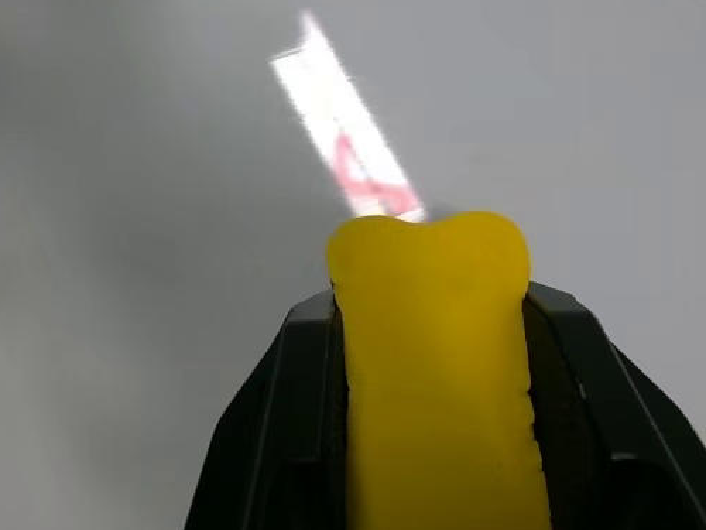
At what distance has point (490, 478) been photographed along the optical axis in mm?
70

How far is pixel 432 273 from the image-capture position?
0.08 meters

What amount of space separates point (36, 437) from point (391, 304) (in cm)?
8.0

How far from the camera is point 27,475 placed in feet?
0.36

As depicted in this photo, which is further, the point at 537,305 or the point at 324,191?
the point at 324,191

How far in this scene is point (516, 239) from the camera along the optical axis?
3.43 inches

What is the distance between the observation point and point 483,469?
0.07m

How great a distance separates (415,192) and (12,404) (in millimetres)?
94

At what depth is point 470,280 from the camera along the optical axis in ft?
0.27

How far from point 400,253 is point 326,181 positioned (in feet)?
0.15

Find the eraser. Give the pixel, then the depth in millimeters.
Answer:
(442,399), 75 millimeters

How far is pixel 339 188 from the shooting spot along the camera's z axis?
0.12 metres

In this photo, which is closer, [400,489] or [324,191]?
[400,489]

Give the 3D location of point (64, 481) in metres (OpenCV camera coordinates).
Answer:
(-0.056, 0.042, 0.109)

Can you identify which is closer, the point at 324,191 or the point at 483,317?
the point at 483,317

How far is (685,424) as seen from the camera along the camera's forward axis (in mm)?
63

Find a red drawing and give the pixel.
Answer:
[386,194]

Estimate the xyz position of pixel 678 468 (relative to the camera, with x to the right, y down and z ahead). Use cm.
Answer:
(3.5, 2.2, 5.9)
